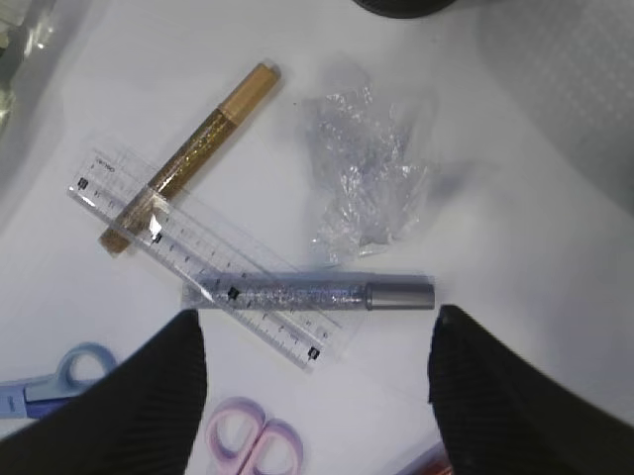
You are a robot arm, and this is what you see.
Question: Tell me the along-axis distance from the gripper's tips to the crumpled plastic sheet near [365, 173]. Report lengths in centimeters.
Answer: 13.4

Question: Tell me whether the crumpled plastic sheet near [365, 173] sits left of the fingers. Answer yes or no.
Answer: No

